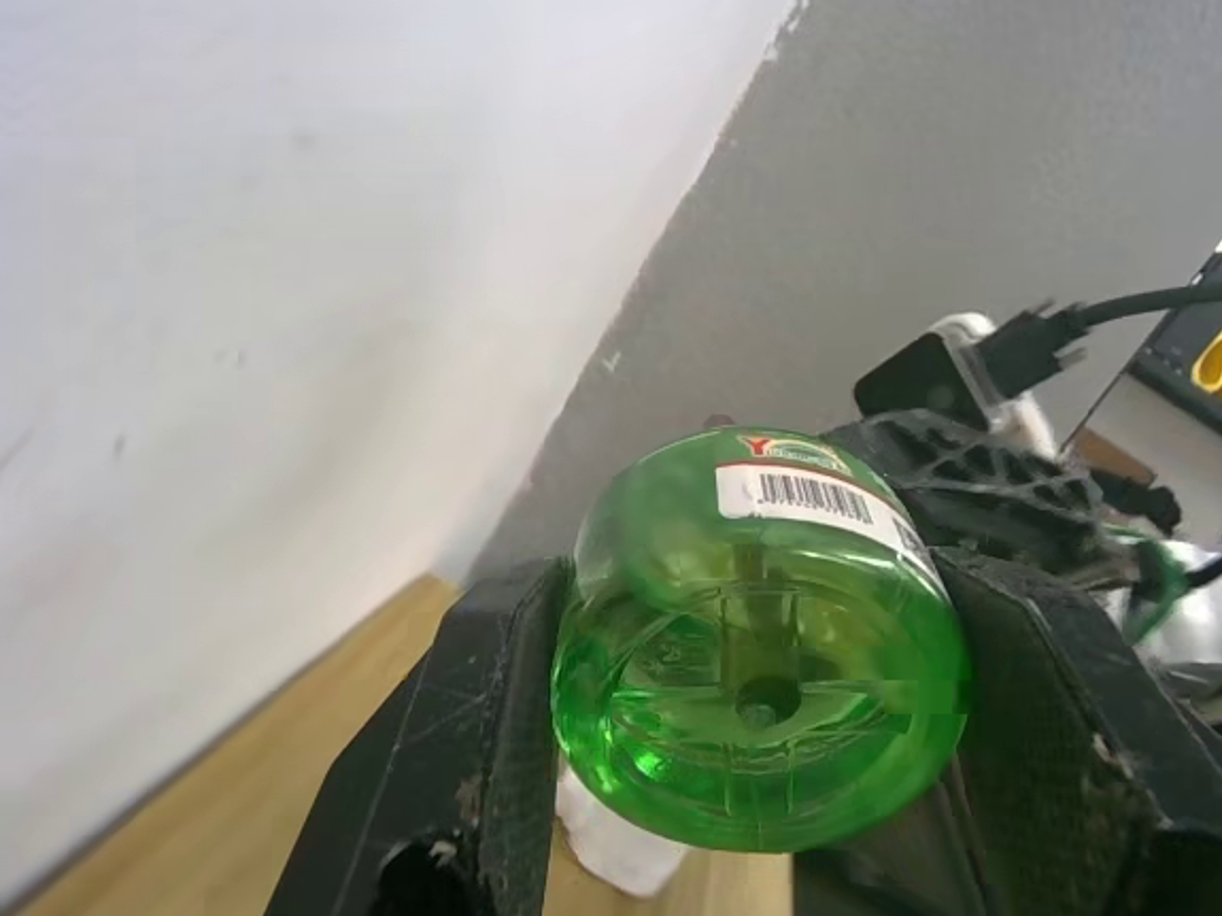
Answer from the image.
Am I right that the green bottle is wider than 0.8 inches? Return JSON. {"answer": true}
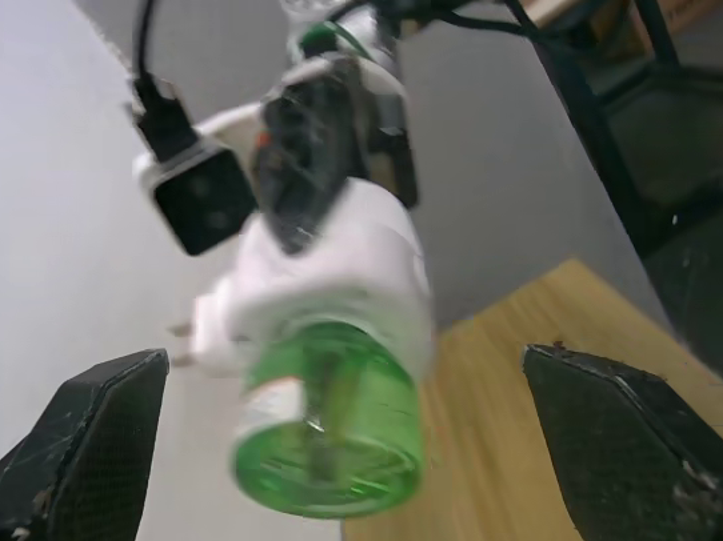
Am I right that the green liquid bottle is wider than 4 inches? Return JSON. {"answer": false}
